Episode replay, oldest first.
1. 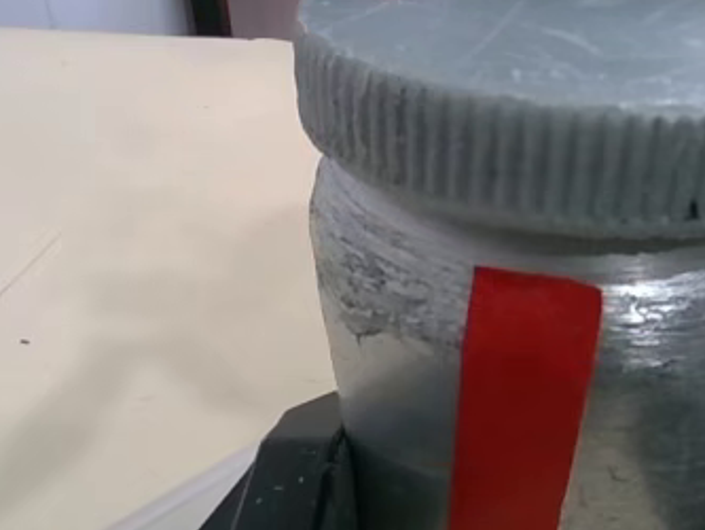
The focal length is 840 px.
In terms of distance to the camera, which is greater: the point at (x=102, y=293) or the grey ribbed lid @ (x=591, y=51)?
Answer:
The point at (x=102, y=293).
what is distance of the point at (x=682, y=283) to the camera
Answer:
2.3 inches.
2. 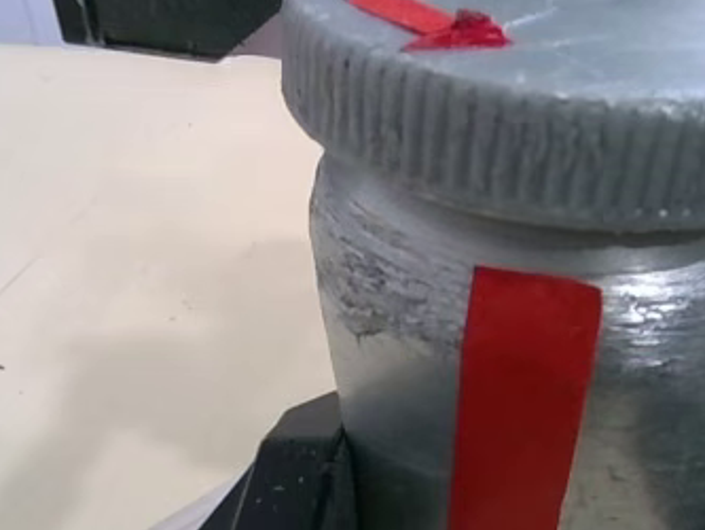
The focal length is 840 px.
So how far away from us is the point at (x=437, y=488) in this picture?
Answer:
2.7 inches.
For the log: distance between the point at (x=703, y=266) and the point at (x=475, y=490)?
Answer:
1.0 inches.
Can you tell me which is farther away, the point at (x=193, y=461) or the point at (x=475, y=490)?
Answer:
The point at (x=193, y=461).
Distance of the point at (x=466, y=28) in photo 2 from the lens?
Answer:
2.4 inches.
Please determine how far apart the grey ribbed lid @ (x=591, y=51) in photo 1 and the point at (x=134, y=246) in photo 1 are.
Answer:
17.5 inches.
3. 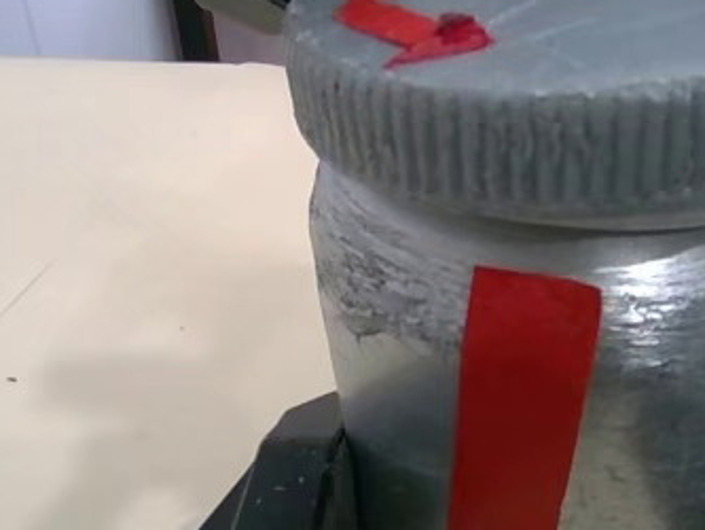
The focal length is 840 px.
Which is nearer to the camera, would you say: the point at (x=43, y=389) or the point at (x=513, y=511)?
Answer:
The point at (x=513, y=511).
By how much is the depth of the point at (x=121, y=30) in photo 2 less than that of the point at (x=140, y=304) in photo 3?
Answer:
14.5 inches.
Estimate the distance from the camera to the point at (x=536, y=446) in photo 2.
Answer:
2.4 inches.
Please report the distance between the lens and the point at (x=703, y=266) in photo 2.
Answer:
2.3 inches.
